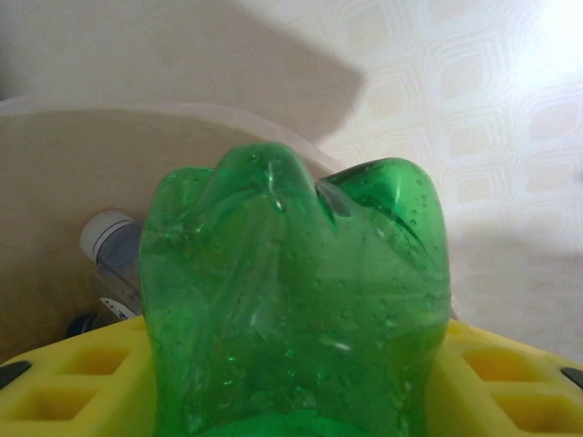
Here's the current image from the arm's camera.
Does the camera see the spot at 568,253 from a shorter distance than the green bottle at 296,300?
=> No
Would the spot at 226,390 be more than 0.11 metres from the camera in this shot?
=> No
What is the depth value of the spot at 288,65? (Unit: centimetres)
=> Around 24.0 centimetres
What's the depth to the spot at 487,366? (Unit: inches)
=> Around 2.8 inches
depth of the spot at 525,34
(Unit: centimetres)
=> Around 18.8 centimetres
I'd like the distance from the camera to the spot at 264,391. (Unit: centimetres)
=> Around 6.1 centimetres
